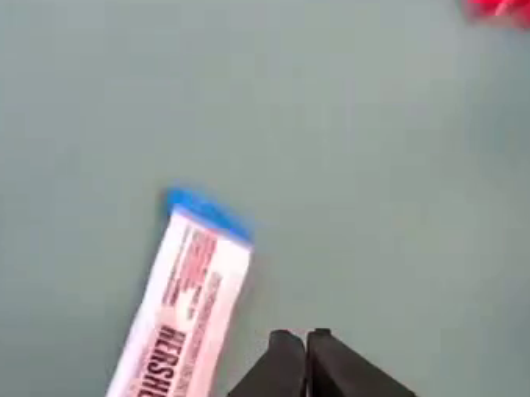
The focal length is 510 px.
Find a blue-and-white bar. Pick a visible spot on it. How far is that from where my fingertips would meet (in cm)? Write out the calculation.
Where the fingertips would meet: at (306, 353), depth ≈ 11.0 cm
Blue-and-white bar: at (171, 325), depth ≈ 15.7 cm
Ahead = object depth − fingertip depth = 15.7 − 11.0 = 4.7 cm
Right of the fingertips ≈ -3.7 cm
Down from the fingertips ≈ 0.0 cm
Distance = √(ahead² + right² + down²) = √(4.7² + (-3.7)² + 0.0²) = 6.0 cm
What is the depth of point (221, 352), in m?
0.17
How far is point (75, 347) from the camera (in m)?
0.14
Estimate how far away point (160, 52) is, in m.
0.17
